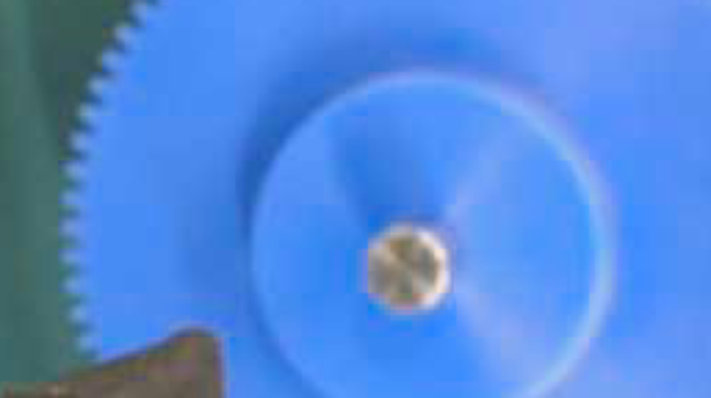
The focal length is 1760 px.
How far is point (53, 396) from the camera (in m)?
0.136
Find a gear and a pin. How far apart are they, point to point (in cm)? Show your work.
Gear: pixel (449, 239), depth ≈ 25.4 cm
Pin: pixel (402, 266), depth ≈ 24.3 cm
Gap in the image plane ≈ 0.7 cm
Depth gap = 25.4 − 24.3 = 1.1 cm
Total distance = √(gap in the image plane² + depth gap²) = √(0.7² + 1.1²) = 1.3 cm
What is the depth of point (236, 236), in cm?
26.6
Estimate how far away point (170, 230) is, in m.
0.268
